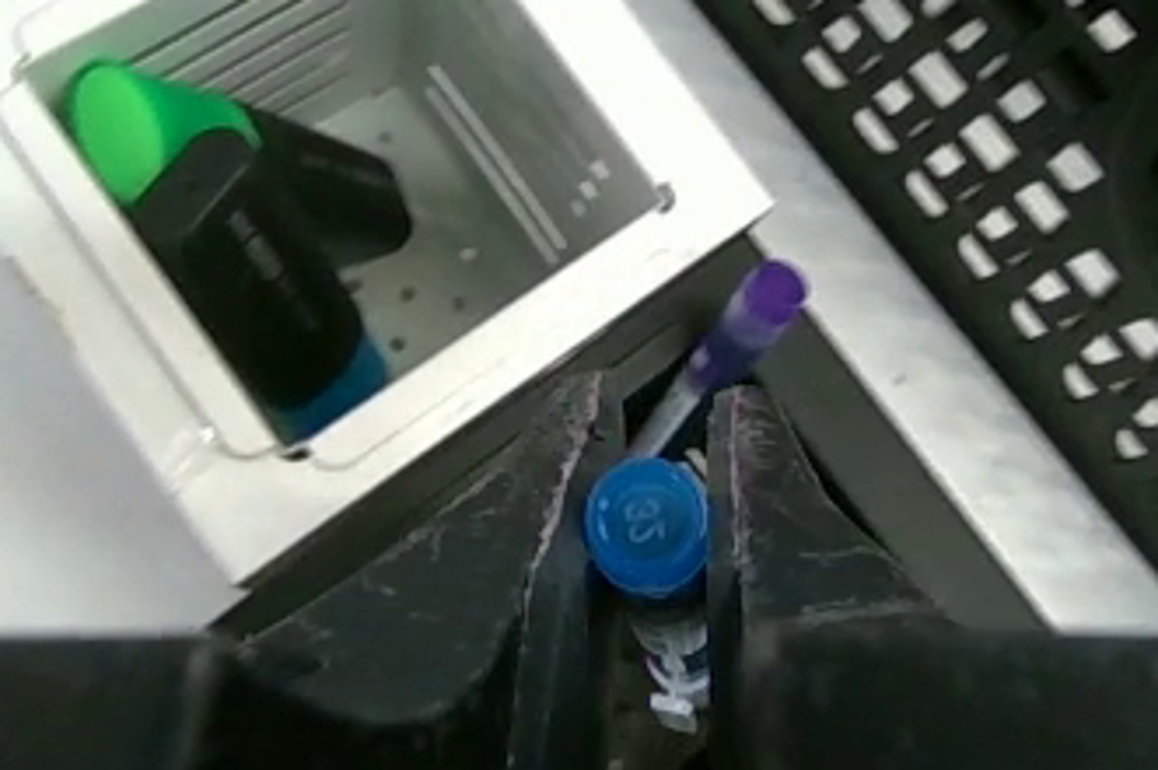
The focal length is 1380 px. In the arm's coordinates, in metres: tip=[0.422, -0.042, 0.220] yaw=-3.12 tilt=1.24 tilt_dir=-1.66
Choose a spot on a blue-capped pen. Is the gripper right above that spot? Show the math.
Blue-capped pen: at (648, 516)
Spot straight below the gripper: (460, 594)
Gap right in the picture ≈ -0.010 m, after correcting for the viewing angle (in raw pixels, the point is right of the landing spot)
Gap up in the picture ≈ -0.017 m, after correcting for the viewing angle (in raw pixels, the point is above the landing spot)
Picture right, in the arm's axes = (cos(yaw), sin(yaw)) = (cos(-3.12), sin(-3.12)) = (-1.000, -0.022)
Picture up, in the arm's axes = (-sin(yaw), cos(yaw)) = (0.022, -1.000)
Move = gap right × picture right + gap up × picture up = -0.010 × (-1.000, -0.022) + (-0.017) × (0.022, -1.000) = (0.010, 0.017) m
New position = tip + move = (0.422, -0.042) + (0.010, 0.017) = (0.432, -0.025) m
Distance to move = √(0.010² + 0.017²) = 0.01972 m
Lined up (within 0.02 m)? 0.01972 < 0.02, so yes
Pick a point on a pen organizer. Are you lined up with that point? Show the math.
Pen organizer: at (474, 78)
Spot straight below the gripper: (460, 594)
Gap right in the picture ≈ -0.013 m
Gap up in the picture ≈ 0.095 m
Picture right, in the arm's axes = (cos(yaw), sin(yaw)) = (cos(-3.12), sin(-3.12)) = (-1.000, -0.022)
Picture up, in the arm's axes = (-sin(yaw), cos(yaw)) = (0.022, -1.000)
Move = gap right × picture right + gap up × picture up = -0.013 × (-1.000, -0.022) + 0.095 × (0.022, -1.000) = (0.015, -0.095) m
New position = tip + move = (0.422, -0.042) + (0.015, -0.095) = (0.437, -0.137) m
Distance to move = √(0.015² + (-0.095)²) = 0.096 m
Lined up (within 0.02 m)? 0.096 ≥ 0.02, so no
